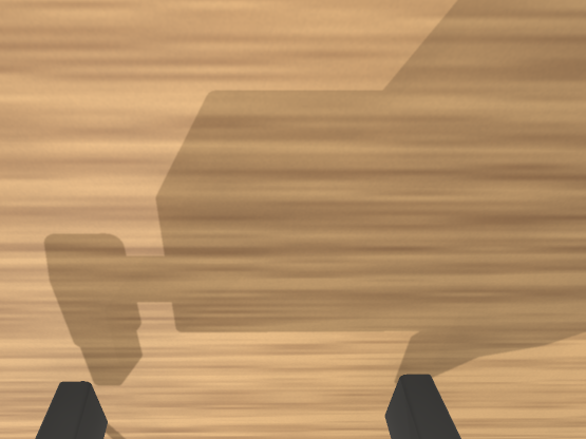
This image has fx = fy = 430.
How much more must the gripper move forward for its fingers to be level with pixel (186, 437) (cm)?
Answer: Roughly 0.9 cm.
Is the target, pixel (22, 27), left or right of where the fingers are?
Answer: Left, as far as I can tell.
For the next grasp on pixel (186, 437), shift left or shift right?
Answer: I'm going with left.
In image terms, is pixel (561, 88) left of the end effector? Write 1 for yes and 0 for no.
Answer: 0
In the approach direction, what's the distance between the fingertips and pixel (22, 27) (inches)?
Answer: About 0.5 in along the axis.
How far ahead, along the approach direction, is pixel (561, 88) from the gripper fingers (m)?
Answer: About 0.011 m along the axis.
